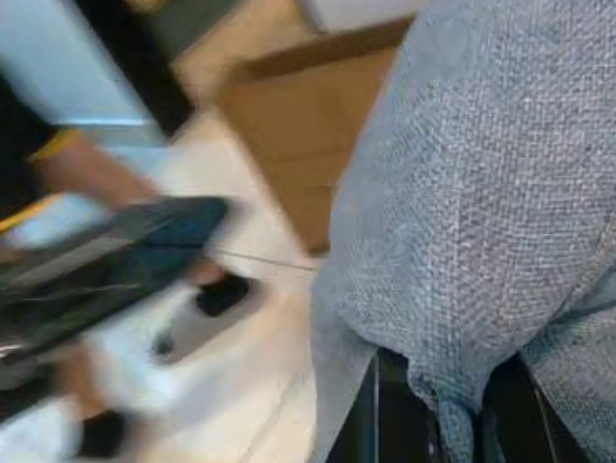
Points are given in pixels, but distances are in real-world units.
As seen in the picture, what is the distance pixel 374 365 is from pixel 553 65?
4.7cm

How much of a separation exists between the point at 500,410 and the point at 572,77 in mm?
45

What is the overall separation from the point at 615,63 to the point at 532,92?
0.01 meters

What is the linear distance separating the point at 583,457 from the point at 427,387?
0.062 ft

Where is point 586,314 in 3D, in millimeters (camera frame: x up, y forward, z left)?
(-12, 97, -42)

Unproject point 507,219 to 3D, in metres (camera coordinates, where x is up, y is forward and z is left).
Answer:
(0.001, 0.082, -0.025)

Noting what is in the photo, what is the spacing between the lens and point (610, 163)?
8.3 centimetres

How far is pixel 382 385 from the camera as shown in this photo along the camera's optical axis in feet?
0.26

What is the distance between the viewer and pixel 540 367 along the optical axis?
0.09 metres

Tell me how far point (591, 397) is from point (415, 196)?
4.0 centimetres

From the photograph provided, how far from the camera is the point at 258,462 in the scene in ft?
3.44

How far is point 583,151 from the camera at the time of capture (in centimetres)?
8.4

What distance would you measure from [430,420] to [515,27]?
0.06 meters

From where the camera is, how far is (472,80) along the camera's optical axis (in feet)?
0.30

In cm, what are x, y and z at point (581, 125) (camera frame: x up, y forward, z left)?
(1.4, 8.5, -3.6)

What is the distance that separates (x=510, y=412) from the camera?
2.96 inches

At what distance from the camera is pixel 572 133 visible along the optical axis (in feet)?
0.28

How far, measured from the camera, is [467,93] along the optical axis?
91mm
